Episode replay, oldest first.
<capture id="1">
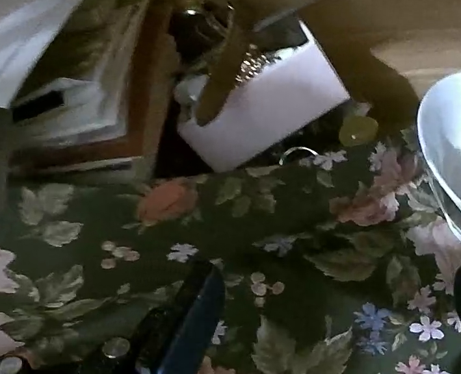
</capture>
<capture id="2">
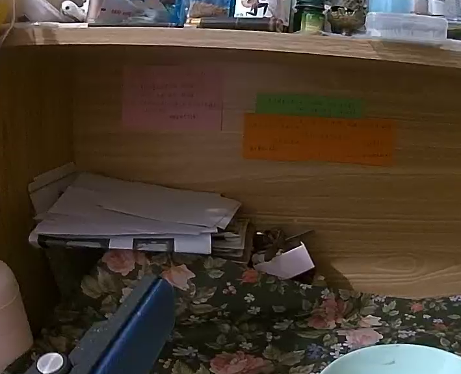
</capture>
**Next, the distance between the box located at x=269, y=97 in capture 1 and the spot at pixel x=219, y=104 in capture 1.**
About 2.4 cm

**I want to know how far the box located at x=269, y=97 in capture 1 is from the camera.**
About 16.1 cm

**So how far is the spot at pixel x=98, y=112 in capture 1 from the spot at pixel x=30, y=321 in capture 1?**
About 9.9 cm

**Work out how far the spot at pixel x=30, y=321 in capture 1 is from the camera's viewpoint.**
About 15.5 cm

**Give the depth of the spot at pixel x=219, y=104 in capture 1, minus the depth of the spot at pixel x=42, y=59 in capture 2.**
-31.0 cm

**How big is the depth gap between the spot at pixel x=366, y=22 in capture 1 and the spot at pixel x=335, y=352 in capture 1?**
About 3.5 cm

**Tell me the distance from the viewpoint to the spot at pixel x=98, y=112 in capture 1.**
About 12.8 cm

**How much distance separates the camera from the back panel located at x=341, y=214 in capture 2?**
About 53.9 cm

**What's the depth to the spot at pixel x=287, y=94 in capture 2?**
About 51.0 cm

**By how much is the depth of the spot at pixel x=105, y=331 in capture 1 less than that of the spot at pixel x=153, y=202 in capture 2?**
29.3 cm

